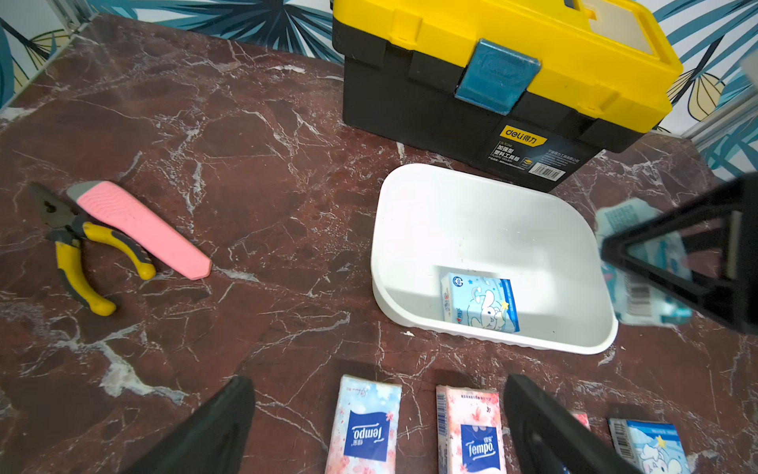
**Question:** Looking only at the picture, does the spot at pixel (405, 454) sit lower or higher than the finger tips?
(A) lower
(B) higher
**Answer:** A

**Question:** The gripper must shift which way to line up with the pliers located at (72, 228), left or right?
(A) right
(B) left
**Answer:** B

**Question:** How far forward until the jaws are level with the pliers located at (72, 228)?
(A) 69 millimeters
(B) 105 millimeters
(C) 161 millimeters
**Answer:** C

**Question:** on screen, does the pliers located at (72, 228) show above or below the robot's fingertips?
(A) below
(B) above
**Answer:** B

